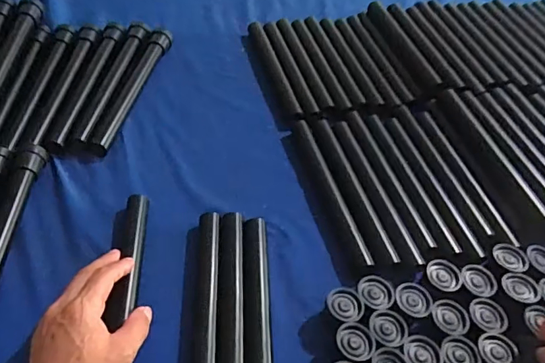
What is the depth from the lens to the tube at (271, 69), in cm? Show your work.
Edge pixels: (251, 23), (295, 115)
Physical size across the line of sight ≈ 15.5 cm
Size in pixels = √((295 − 251)² + (115 − 23)²) = 102 px
Focal length ≈ 460 px
Depth = focal length × physical size ÷ size in pixels = 460 × 15.5 ÷ 102 = 69.9 cm
